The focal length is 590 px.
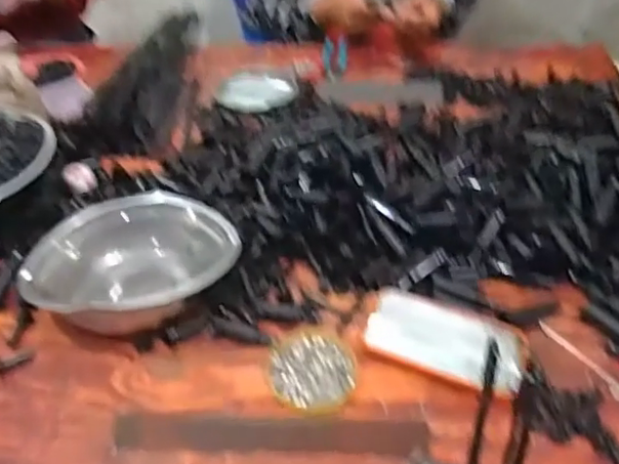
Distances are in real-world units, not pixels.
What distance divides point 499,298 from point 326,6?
2.502 ft

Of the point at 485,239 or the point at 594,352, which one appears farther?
the point at 485,239

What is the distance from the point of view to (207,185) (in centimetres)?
75.3

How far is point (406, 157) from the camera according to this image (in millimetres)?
821

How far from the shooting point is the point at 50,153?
28.83 inches

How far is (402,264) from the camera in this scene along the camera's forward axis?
2.090 ft

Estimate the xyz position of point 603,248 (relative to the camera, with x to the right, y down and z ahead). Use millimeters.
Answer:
(315, 17, 650)

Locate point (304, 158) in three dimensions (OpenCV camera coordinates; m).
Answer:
(-0.007, -0.096, 0.757)

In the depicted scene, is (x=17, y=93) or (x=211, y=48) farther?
(x=211, y=48)

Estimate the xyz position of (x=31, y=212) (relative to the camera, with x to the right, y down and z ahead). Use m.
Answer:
(-0.345, -0.024, 0.707)

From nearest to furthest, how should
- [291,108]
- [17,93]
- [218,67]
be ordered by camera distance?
1. [17,93]
2. [291,108]
3. [218,67]

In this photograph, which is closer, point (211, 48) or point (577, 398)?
point (577, 398)

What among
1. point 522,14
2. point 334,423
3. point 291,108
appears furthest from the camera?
point 522,14

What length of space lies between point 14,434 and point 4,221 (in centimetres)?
28.3

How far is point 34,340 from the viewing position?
603 mm

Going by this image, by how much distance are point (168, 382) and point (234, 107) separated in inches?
20.09

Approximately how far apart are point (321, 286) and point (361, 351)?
99 mm

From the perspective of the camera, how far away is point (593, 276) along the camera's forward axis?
61.9cm

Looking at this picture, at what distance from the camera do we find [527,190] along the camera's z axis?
70.0 cm

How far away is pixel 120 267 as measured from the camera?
0.659 meters

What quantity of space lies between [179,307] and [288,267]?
13.3 centimetres

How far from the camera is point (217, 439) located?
0.510 metres

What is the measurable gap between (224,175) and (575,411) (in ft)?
1.532
